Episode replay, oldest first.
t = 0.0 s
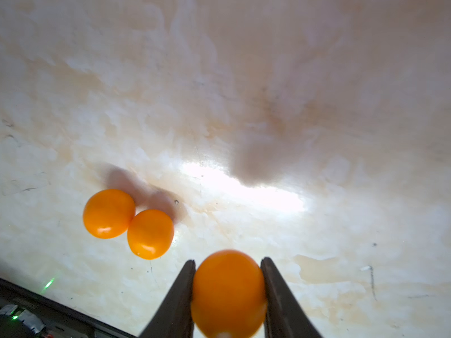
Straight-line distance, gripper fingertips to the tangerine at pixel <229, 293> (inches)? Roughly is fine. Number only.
1

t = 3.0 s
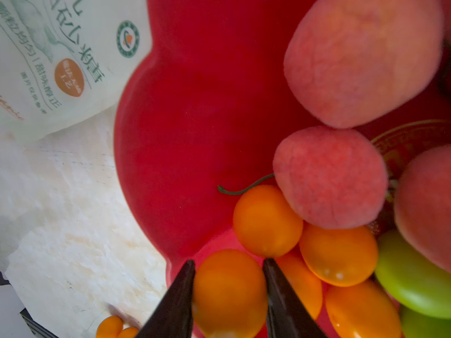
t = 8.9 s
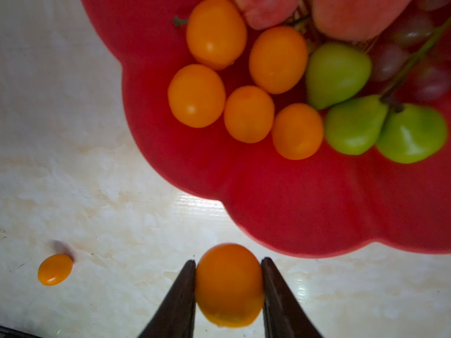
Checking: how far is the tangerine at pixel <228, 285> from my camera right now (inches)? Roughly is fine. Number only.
3

